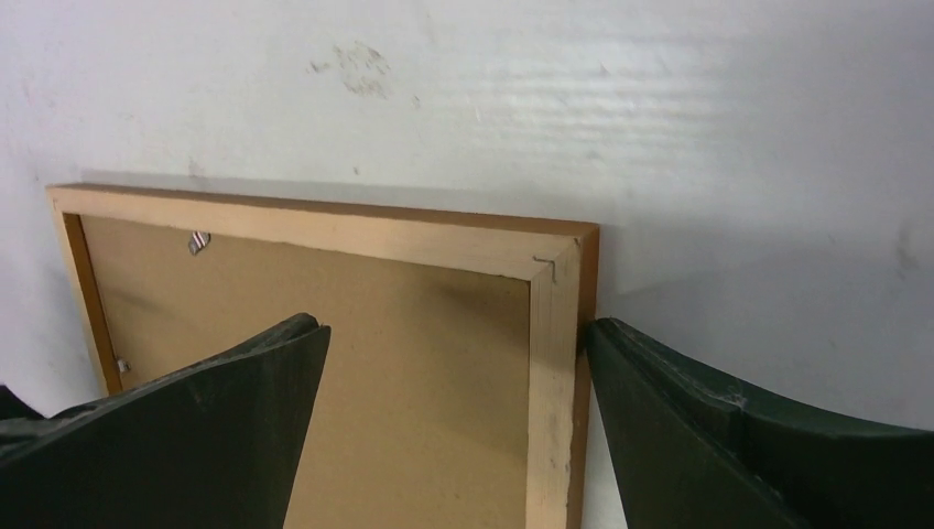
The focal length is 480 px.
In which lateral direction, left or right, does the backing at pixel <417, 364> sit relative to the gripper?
Hmm, left.

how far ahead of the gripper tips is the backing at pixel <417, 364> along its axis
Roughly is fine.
Something like 1 cm.

